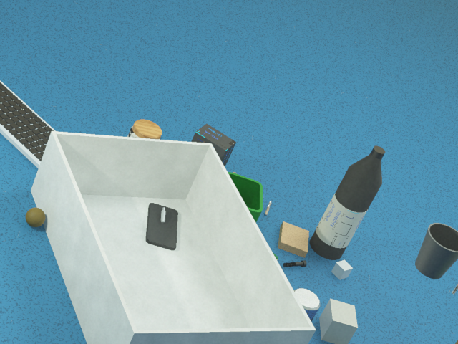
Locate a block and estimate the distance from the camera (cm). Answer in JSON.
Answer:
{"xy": [338, 322], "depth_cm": 249.5}

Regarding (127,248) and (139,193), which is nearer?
(127,248)

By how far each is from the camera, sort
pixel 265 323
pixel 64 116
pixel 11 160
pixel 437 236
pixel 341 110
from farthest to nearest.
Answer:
1. pixel 341 110
2. pixel 64 116
3. pixel 11 160
4. pixel 265 323
5. pixel 437 236

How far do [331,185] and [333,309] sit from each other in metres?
0.600

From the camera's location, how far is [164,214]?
2636mm

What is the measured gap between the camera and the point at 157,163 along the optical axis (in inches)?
103.96

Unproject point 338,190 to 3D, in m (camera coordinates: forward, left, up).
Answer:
(2.713, -0.261, -0.045)

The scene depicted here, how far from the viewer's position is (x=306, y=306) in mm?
2395

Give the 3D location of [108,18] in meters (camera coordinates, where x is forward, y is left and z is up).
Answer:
(3.342, 0.355, 0.449)

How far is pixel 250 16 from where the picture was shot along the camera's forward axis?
371.5 cm

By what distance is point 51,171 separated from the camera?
2.462m

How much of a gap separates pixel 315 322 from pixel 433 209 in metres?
0.741

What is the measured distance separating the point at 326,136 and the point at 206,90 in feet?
1.215

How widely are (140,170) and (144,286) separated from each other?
12.46 inches

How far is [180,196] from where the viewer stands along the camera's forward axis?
2.739 m

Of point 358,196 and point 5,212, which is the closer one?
point 5,212

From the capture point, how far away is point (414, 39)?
160.15 inches

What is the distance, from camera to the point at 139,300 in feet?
7.872
